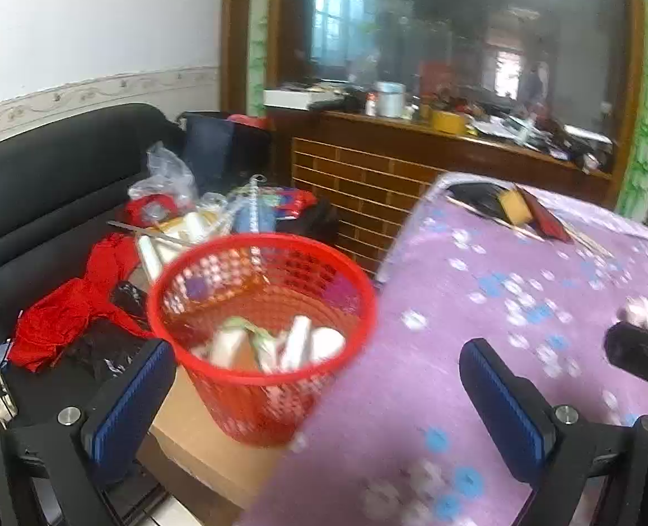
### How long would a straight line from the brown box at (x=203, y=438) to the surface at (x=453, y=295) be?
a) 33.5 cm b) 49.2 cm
a)

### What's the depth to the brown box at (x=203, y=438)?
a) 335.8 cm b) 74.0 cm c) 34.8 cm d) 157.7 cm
c)

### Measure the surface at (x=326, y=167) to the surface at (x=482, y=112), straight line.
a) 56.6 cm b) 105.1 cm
a)

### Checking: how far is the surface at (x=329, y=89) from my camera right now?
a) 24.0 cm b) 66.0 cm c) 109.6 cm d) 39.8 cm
c)

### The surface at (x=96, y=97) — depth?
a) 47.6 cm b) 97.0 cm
b)

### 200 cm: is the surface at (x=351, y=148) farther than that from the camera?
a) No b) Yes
a)

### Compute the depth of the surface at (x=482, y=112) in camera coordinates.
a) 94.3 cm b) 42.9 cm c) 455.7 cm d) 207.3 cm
a)

